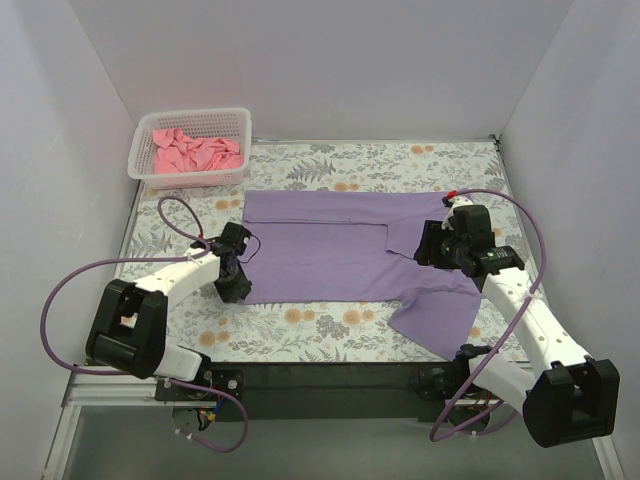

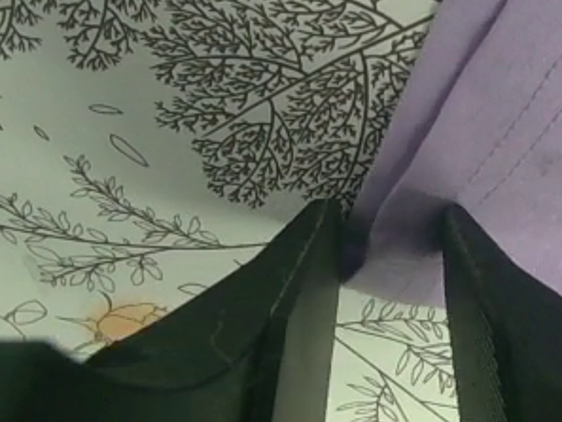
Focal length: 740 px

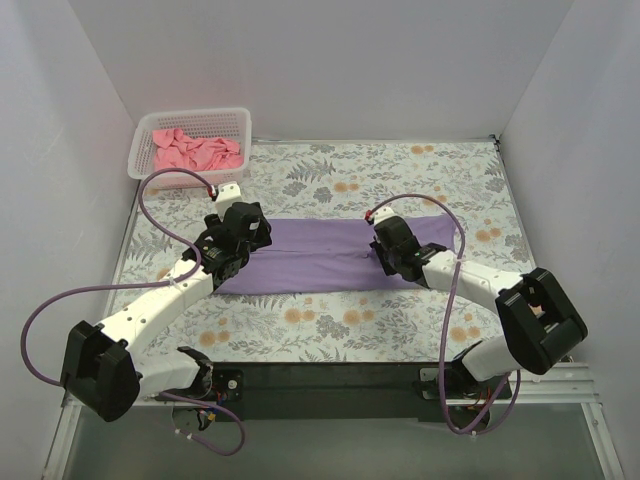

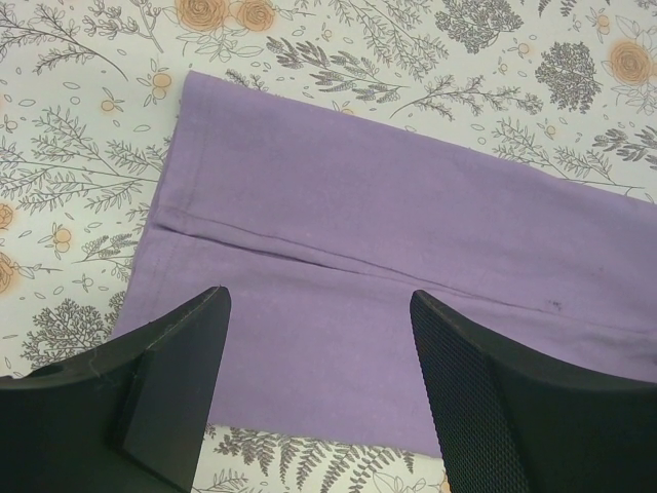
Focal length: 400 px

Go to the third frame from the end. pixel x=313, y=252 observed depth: 11.4 cm.
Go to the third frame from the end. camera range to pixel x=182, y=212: 15.5 cm.
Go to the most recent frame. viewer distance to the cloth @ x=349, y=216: 29.8 cm.
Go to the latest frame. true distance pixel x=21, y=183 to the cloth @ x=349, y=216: 23.0 cm.
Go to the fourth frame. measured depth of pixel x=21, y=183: 27.5 cm.
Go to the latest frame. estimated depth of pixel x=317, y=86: 30.5 cm.
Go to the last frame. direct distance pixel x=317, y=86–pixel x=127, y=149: 14.6 cm.
